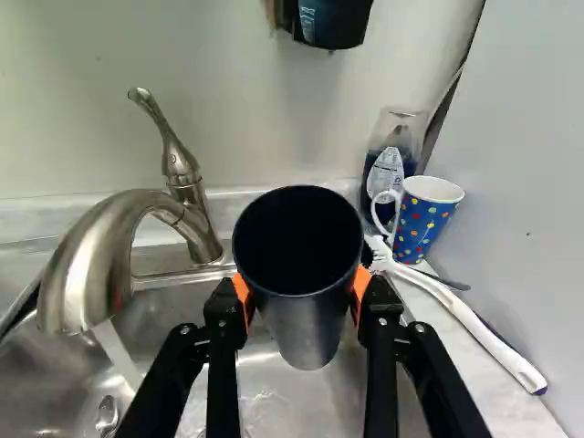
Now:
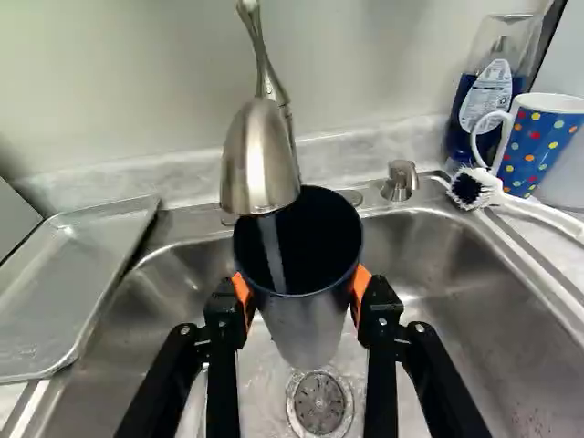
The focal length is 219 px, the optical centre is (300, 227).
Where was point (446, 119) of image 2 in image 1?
[360, 185]
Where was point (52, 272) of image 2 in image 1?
out of view
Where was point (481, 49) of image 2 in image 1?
[383, 133]
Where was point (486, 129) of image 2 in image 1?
[386, 201]
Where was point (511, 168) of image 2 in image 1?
[402, 238]
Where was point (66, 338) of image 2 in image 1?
out of view
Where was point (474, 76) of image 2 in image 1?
[375, 156]
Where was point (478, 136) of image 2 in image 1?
[379, 206]
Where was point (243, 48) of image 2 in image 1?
[163, 110]
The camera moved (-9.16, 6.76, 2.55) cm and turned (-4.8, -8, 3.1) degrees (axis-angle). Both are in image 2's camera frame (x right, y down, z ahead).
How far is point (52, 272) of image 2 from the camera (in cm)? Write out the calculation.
Match in image 1: out of view, so can't triangulate
Depth by eye: about 36.0 cm
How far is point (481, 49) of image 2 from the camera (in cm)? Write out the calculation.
Match in image 1: (383, 133)
Lens distortion: too large to triangulate
Depth by eye: about 32.2 cm
